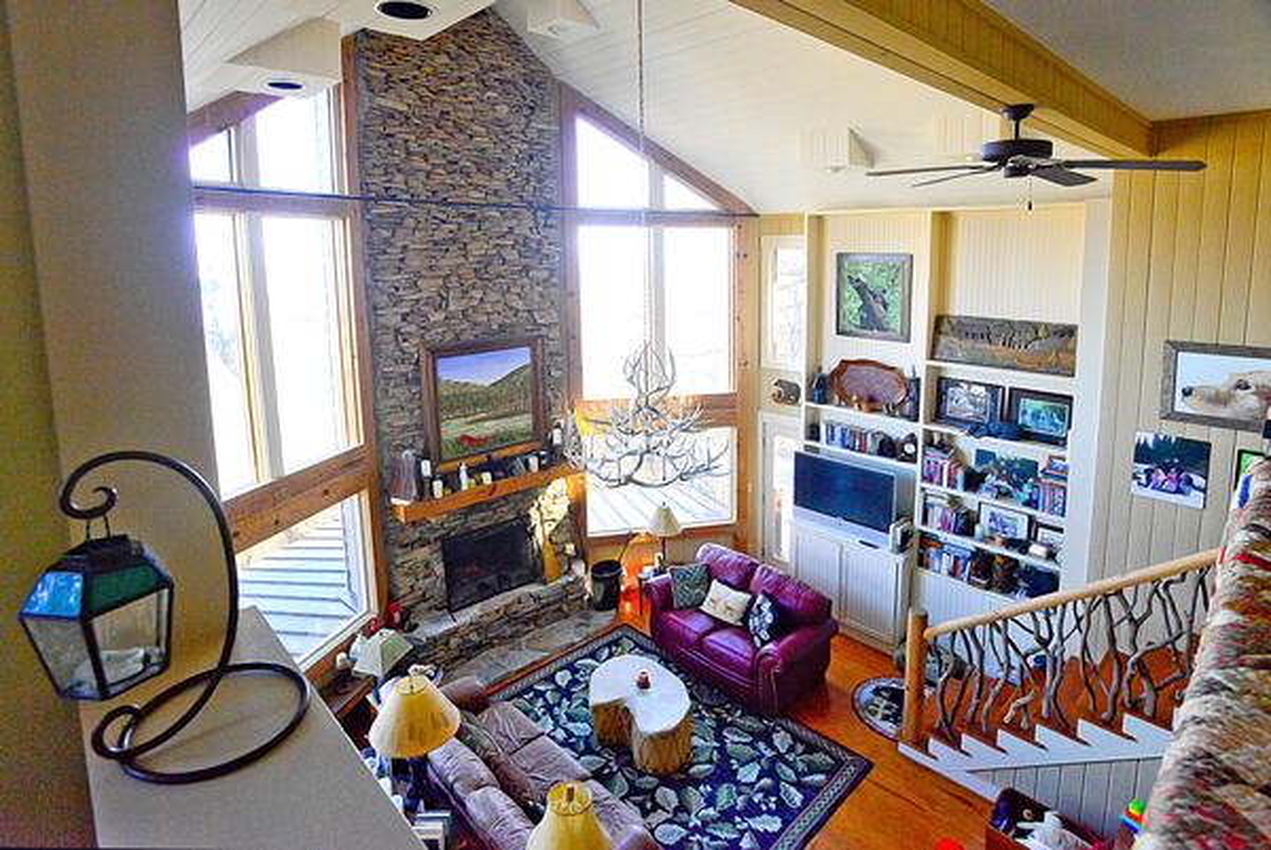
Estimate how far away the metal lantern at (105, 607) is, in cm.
96.3
